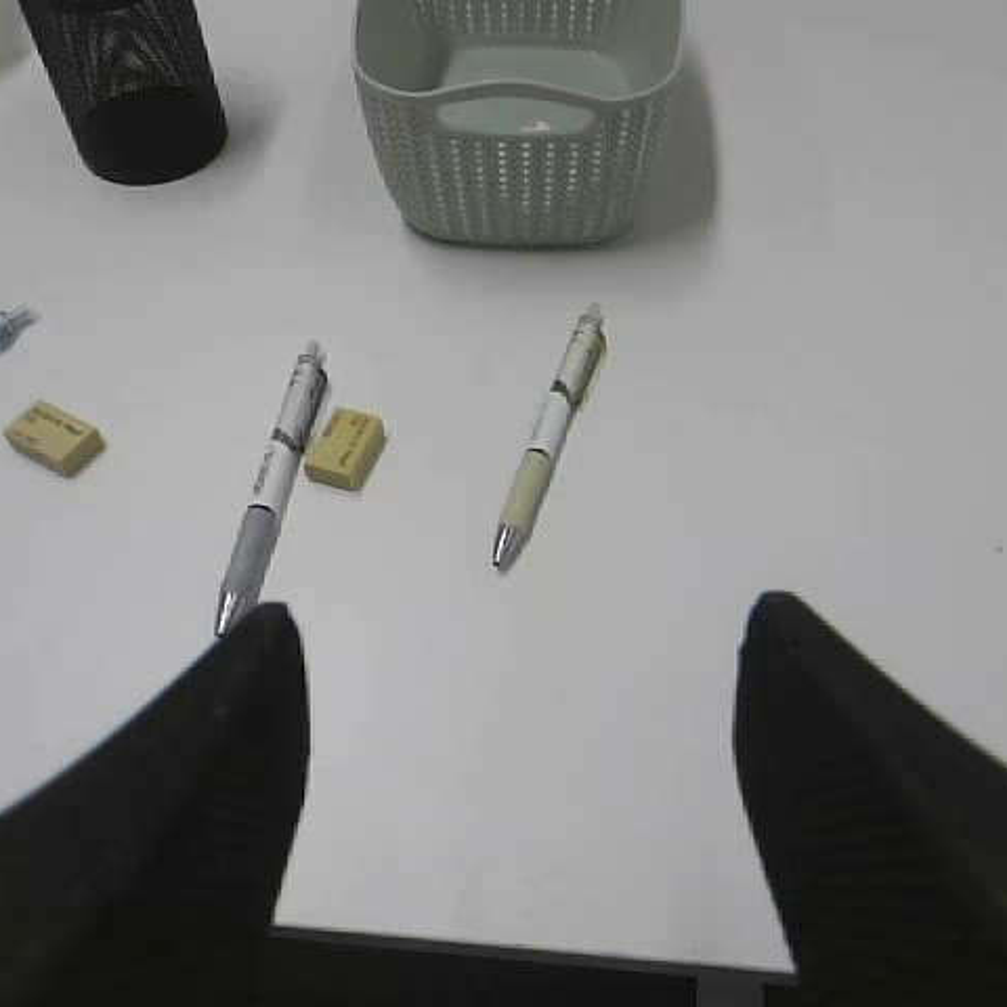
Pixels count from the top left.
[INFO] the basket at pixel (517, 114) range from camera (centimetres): 46.6
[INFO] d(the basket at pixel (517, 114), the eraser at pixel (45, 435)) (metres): 0.244
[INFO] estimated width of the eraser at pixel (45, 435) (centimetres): 2.3
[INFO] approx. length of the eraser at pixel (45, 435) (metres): 0.033
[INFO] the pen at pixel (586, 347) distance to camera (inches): 17.7
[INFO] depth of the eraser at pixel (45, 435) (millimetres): 417
